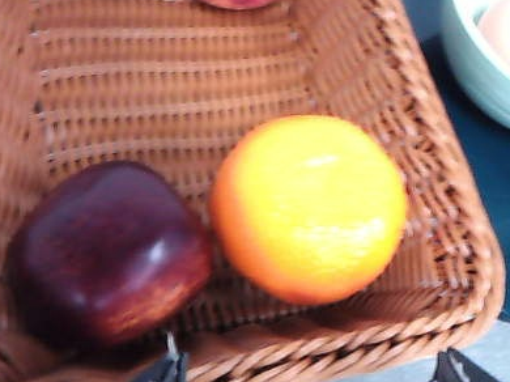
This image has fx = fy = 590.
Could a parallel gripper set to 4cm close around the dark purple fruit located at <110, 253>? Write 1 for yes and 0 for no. 0
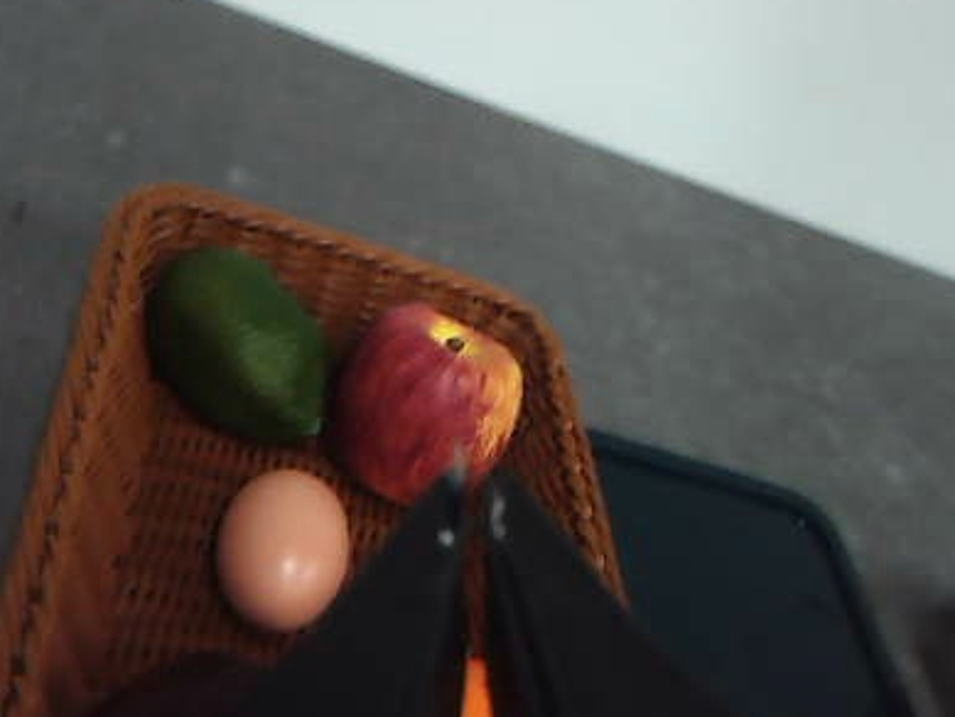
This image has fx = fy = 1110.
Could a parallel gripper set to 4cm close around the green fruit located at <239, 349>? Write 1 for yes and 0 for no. 0
